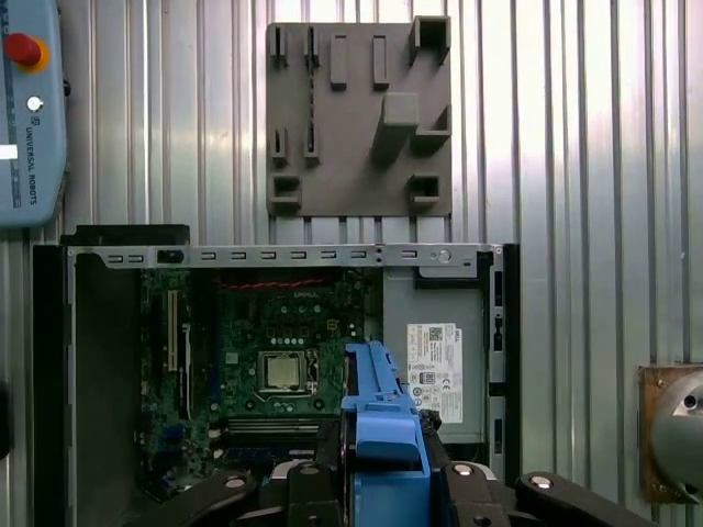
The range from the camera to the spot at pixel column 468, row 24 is 496mm.
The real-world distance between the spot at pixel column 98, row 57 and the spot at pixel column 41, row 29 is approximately 54mm.
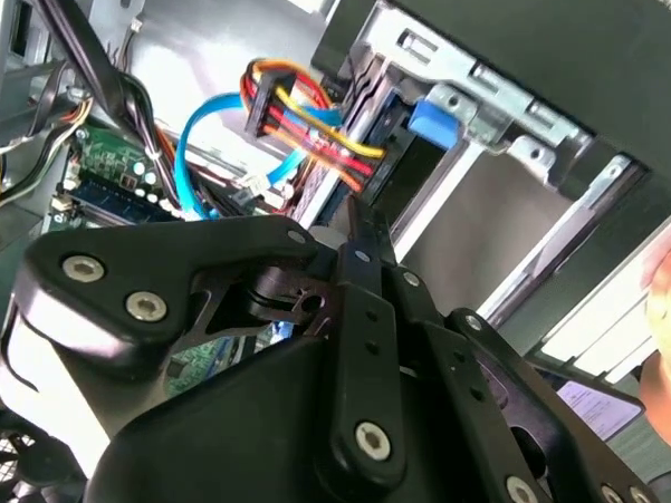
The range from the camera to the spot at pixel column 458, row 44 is 128mm.
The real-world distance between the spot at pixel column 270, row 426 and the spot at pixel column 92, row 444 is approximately 27mm.
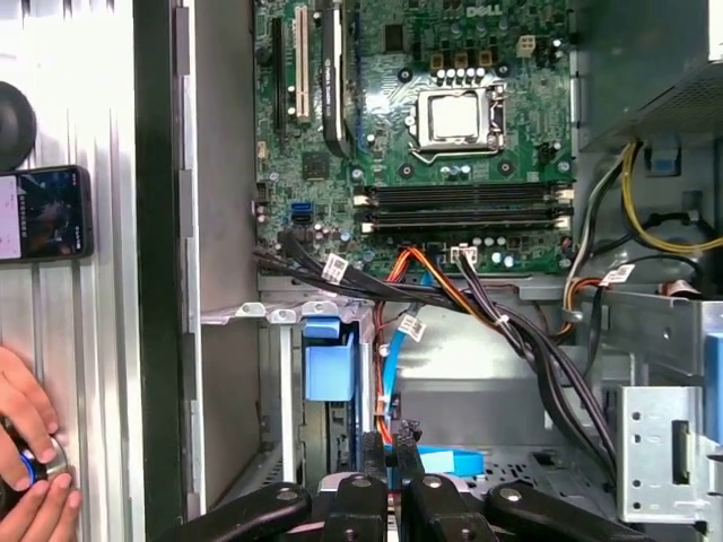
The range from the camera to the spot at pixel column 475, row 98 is 337mm.
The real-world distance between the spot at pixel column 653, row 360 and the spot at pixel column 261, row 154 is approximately 294mm.
